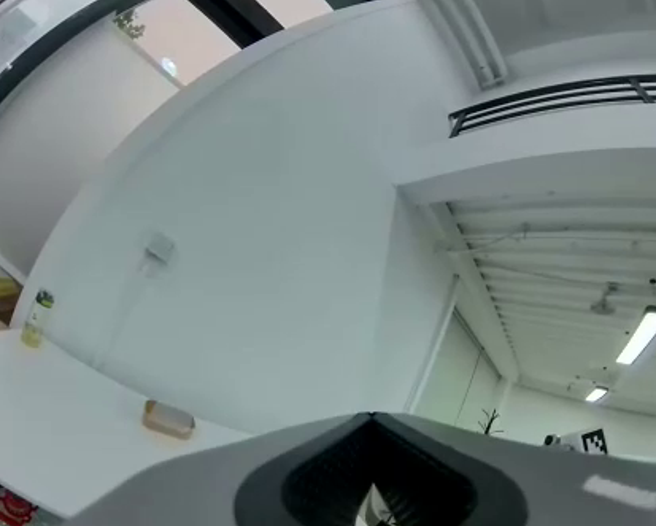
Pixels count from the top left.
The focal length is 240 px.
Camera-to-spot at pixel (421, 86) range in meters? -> The spot at pixel (421, 86) appears at a camera distance of 1.88 metres.
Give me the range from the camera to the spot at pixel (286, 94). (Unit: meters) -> From the lens, the spot at pixel (286, 94) is about 1.18 metres away.
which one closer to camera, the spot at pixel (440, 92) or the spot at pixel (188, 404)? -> Comparing the spot at pixel (440, 92) with the spot at pixel (188, 404), the nearer to the camera is the spot at pixel (188, 404).
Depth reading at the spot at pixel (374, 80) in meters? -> The spot at pixel (374, 80) is at a depth of 1.54 metres.
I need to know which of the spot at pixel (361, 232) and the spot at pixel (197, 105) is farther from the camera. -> Depth comparison of the spot at pixel (361, 232) and the spot at pixel (197, 105): the farther is the spot at pixel (361, 232).
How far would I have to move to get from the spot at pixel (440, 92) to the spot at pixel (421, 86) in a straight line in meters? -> The spot at pixel (440, 92) and the spot at pixel (421, 86) sit about 0.38 metres from each other.
